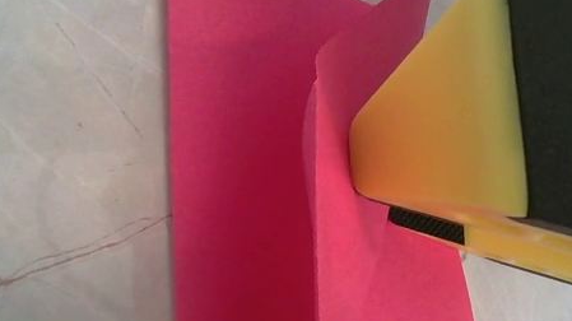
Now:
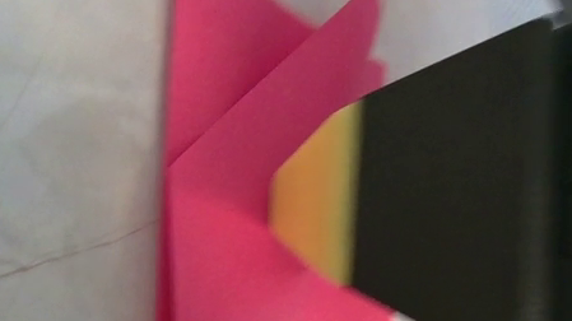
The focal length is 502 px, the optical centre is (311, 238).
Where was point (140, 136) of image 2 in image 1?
[139, 117]
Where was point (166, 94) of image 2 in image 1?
[164, 68]
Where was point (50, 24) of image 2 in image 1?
out of view
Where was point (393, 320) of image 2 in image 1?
[472, 315]
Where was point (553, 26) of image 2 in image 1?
moved
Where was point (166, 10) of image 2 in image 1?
out of view
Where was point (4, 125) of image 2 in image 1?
out of view
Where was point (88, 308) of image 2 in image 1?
out of view
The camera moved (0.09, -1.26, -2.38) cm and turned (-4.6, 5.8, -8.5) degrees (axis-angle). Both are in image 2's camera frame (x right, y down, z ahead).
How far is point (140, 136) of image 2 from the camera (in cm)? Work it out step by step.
In image 1: (139, 117)
Lens distortion: small
Without the rotation = (139, 117) rotated by (4.6, -5.8, 8.5) degrees = (99, 38)
Parallax in y = 38 - 136 = -98 px
Pixels from centre = 38 - 238 = -200 px
Depth = (focal length * move down - pixels from centre * move ahead) / parallax = (502 * (-1.26) - (-200) * (-2.38)) / (-98) = (-632.52 - 476) / (-98) = -1108.52 / (-98) = 11.3 cm
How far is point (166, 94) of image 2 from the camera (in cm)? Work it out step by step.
In image 1: (164, 68)
Lens distortion: small
Without the rotation = (164, 68) rotated by (4.6, -5.8, 8.5) degrees = (133, -10)
Parallax in y = -10 - 94 = -104 px
Pixels from centre = -10 - 238 = -248 px
Depth = (focal length * move down - pixels from centre * move ahead) / parallax = (502 * (-1.26) - (-248) * (-2.38)) / (-104) = (-632.52 - 590.24) / (-104) = -1222.76 / (-104) = 11.8 cm
